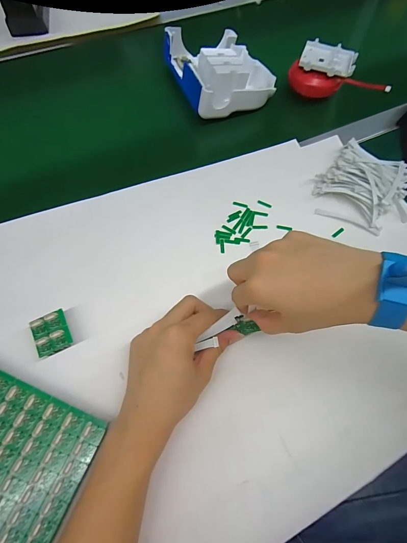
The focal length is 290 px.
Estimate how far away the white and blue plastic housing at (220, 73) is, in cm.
49.9
